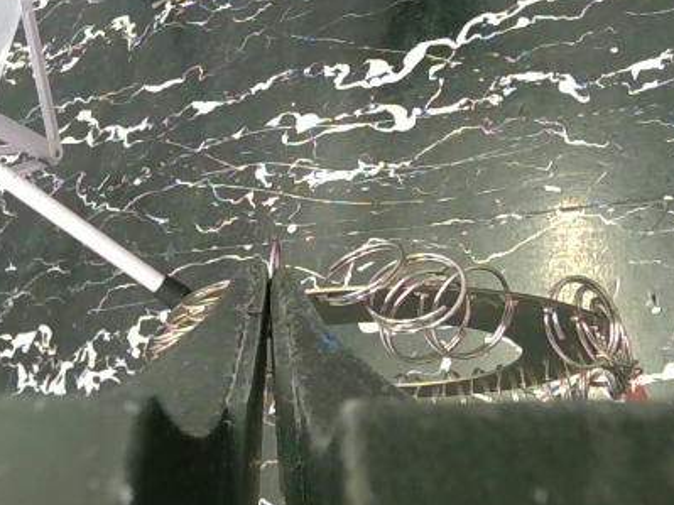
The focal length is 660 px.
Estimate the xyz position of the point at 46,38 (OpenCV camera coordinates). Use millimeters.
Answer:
(-331, -244, 711)

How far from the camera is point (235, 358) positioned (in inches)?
3.66

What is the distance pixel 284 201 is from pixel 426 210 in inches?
4.15

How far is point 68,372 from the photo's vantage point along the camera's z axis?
0.507m

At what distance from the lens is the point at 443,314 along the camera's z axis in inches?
14.21

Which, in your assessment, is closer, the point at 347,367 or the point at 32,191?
the point at 347,367

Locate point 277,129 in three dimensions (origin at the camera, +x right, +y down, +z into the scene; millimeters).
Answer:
(-44, -91, 480)

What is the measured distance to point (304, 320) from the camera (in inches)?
4.33

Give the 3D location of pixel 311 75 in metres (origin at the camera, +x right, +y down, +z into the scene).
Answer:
(-0.019, -0.131, 0.480)

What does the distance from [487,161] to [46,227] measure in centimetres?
40.6

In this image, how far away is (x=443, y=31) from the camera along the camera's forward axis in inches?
17.10

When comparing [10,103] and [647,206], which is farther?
[10,103]

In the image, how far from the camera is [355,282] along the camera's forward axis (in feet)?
1.326

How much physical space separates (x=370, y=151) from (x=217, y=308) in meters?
0.328

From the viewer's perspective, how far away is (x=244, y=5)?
21.59 inches

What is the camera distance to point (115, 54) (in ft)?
2.052

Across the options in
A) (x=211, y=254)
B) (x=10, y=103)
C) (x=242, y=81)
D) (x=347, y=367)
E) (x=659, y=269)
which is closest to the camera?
(x=347, y=367)

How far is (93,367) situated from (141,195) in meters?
0.142

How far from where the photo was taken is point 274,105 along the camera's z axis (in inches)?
19.25

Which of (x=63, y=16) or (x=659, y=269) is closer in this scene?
(x=659, y=269)

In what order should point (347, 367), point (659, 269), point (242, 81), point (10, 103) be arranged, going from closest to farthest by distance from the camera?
point (347, 367), point (659, 269), point (242, 81), point (10, 103)

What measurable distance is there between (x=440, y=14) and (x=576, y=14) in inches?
3.50

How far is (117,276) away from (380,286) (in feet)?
0.781
